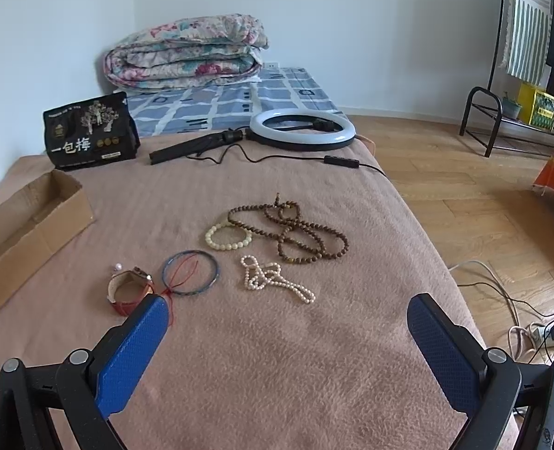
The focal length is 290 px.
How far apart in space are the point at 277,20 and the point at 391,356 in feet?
5.53

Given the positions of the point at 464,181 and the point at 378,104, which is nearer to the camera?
the point at 464,181

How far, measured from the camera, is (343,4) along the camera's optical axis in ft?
4.12

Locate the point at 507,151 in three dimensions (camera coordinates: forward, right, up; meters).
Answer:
(1.442, 1.589, 0.490)

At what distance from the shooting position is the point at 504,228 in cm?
86.1

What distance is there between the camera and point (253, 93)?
0.98 meters

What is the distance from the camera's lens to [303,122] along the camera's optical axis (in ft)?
2.43

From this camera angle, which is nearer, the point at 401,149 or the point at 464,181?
the point at 464,181

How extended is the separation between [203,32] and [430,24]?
142.2cm

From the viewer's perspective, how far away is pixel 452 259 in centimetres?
76.2

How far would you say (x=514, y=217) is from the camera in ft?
2.98

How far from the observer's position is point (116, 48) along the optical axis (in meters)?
0.91

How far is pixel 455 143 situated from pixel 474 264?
1068 mm

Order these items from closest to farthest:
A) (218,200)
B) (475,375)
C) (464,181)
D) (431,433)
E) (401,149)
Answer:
(475,375), (431,433), (218,200), (464,181), (401,149)

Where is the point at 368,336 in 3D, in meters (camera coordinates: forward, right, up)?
(0.263, 0.091, -0.114)

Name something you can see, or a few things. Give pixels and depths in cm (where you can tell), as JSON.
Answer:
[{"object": "brown bead necklace", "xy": [293, 230]}, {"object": "watch", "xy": [129, 290], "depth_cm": 30.4}]

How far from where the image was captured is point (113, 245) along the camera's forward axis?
1.185 feet

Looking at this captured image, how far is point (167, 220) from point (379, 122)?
1.61 metres
